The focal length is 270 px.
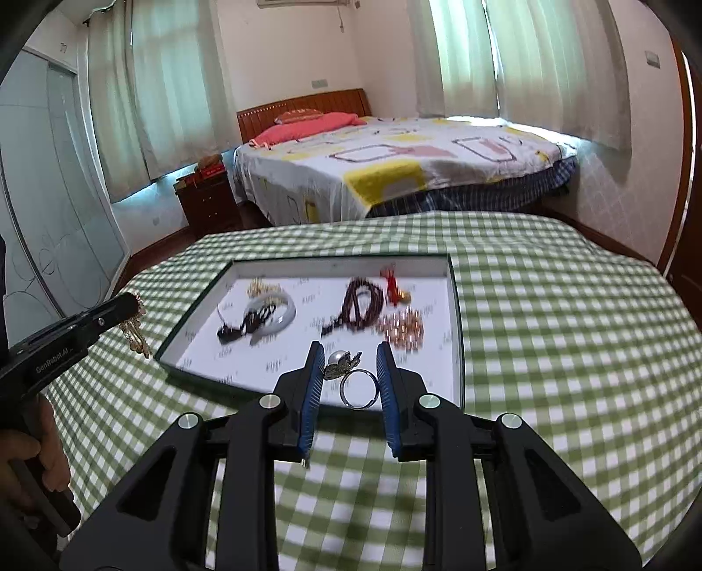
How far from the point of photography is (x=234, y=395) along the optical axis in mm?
237

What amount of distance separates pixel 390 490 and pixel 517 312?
0.769ft

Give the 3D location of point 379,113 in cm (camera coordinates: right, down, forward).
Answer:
(29.8, -174.7, 239.4)

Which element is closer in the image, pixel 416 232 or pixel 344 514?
pixel 344 514

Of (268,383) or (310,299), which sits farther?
(310,299)

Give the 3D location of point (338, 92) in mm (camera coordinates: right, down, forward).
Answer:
(-126, -1956, 2283)

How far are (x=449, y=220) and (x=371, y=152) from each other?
1.408ft

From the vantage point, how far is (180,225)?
85.95 inches

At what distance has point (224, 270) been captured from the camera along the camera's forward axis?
0.393m

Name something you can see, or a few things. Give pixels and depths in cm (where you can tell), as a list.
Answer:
- silver ring (359, 389)
- shallow dark green tray (456, 334): 23.7 cm
- black corded pendant (231, 333): 30.8 cm
- pale jade bangle (281, 314)
- red tassel (392, 286): 32.7 cm

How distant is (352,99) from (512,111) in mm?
1759

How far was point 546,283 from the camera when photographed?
297mm

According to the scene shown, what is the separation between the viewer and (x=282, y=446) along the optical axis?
63 millimetres

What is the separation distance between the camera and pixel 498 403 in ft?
0.637

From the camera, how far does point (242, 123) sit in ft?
6.564

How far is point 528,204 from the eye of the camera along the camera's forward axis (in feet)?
3.175

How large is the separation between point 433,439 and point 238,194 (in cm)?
262.9

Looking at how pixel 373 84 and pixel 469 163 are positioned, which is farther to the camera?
pixel 373 84
